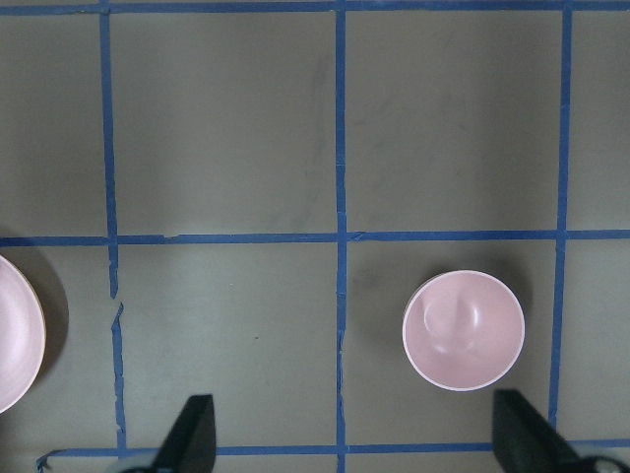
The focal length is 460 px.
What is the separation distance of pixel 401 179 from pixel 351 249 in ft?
0.295

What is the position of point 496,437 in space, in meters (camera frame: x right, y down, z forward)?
(0.057, 0.063, 0.144)

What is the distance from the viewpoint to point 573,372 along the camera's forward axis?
19.86 inches

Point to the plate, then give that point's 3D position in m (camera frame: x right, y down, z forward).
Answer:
[16, 334], at (-0.319, 0.102, 0.484)

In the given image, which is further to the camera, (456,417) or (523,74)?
(456,417)

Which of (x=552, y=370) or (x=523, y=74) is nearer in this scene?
(x=523, y=74)

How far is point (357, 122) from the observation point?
47.4 centimetres

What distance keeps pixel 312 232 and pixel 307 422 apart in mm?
210

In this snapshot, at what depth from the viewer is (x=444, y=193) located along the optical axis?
483mm

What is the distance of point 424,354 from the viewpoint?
18.86 inches

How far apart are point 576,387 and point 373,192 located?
31.4cm

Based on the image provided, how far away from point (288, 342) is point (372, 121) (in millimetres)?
250

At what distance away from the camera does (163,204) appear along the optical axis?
18.84 inches

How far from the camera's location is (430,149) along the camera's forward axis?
1.566ft

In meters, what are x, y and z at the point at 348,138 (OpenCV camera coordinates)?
(0.034, -0.104, 0.475)

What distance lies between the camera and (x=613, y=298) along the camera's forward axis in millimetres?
496

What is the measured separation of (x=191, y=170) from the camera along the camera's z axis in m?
0.476
